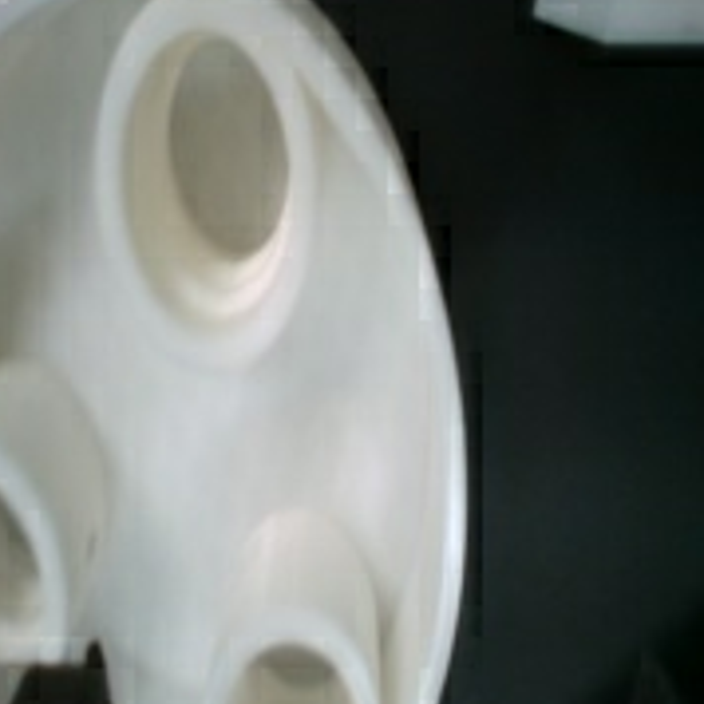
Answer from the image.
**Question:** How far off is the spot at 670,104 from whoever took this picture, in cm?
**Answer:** 11.9 centimetres

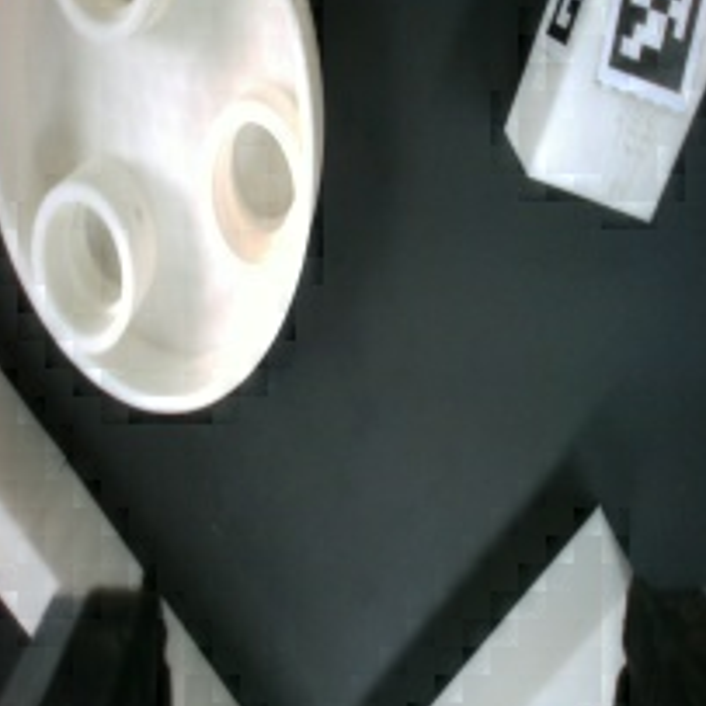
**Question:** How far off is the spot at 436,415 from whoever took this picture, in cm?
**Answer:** 21.2 centimetres

